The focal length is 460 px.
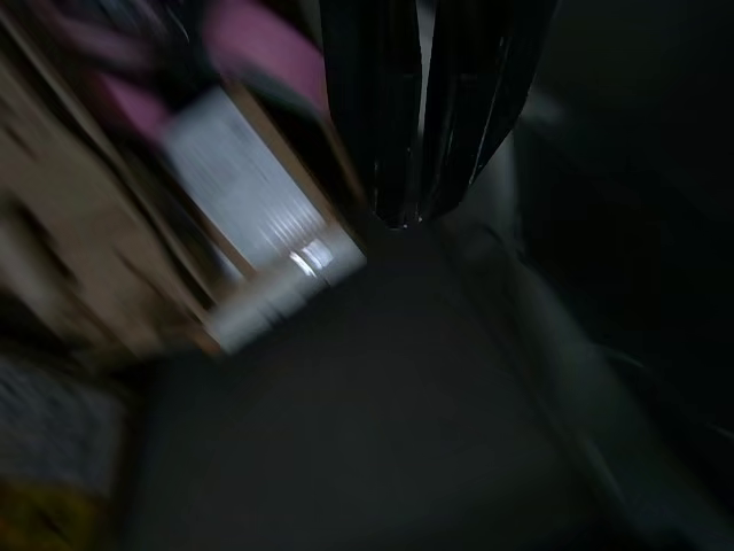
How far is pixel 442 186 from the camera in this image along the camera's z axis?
0.09 metres

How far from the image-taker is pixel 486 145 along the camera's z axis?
0.08 meters

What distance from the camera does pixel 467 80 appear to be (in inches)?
2.73

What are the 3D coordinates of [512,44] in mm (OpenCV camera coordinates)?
(21, -35, 67)

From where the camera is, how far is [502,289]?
0.80 metres

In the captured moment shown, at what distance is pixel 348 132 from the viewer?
0.248 feet

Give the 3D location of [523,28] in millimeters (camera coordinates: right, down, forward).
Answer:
(23, -37, 65)

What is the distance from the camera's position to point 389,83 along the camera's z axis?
68 mm

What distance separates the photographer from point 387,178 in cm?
8.2

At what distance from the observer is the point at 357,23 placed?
6.3 cm

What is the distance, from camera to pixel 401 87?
0.222ft
